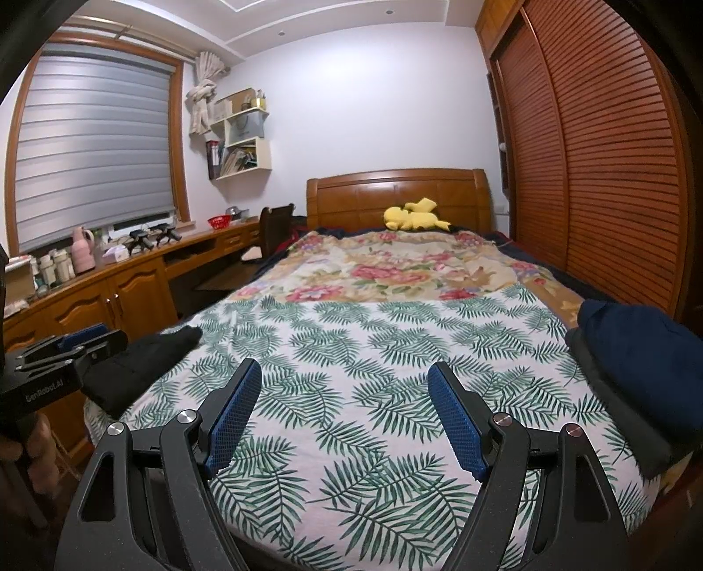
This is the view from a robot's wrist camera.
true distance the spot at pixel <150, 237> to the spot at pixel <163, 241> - 10.2 centimeters.
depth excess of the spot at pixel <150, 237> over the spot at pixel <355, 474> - 113.3 centimeters.
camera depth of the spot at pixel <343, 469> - 29.8 centimeters.
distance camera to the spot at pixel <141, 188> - 143.1 centimeters.
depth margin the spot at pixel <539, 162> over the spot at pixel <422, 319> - 31.1 centimeters.
